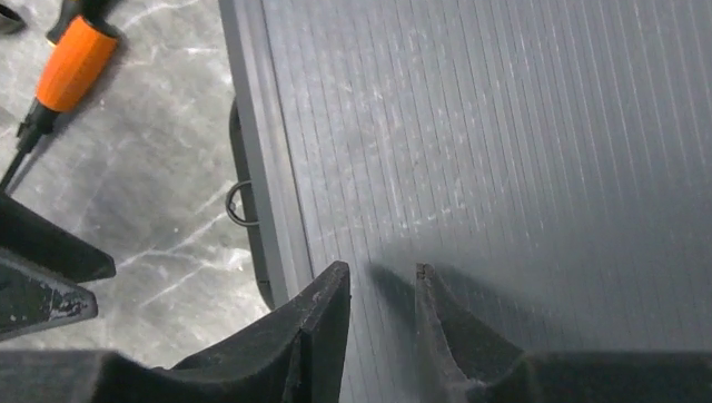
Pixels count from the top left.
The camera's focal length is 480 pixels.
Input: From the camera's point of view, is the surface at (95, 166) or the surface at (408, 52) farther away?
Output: The surface at (95, 166)
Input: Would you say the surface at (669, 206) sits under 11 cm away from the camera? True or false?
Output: False
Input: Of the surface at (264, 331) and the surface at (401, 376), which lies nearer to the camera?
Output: The surface at (264, 331)
